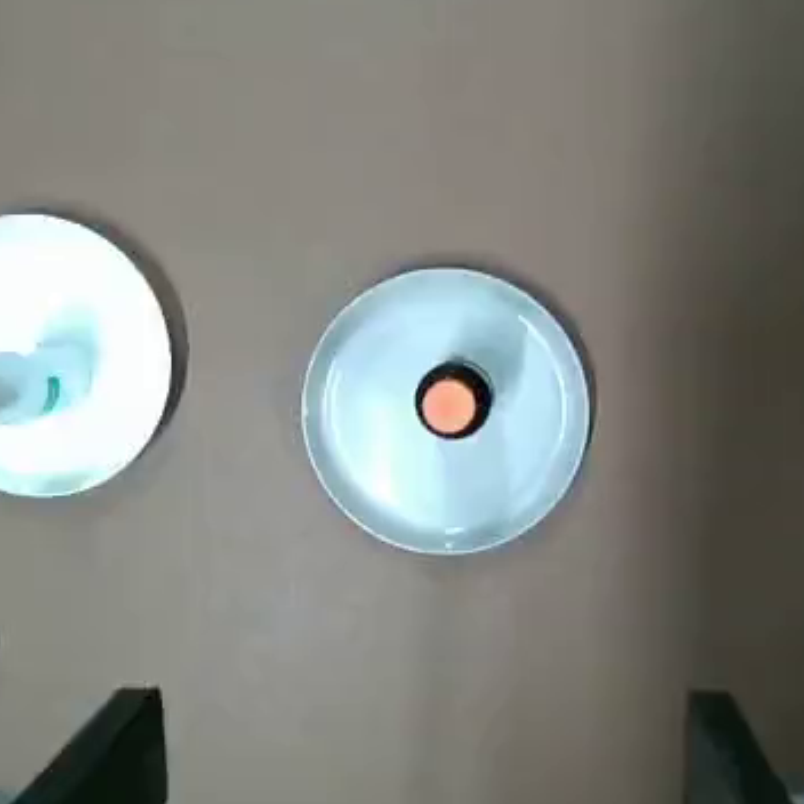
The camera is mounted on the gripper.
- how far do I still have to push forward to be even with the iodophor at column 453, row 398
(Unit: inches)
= 13.2
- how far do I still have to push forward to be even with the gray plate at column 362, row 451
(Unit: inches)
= 17.0
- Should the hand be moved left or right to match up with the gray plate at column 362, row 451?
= left
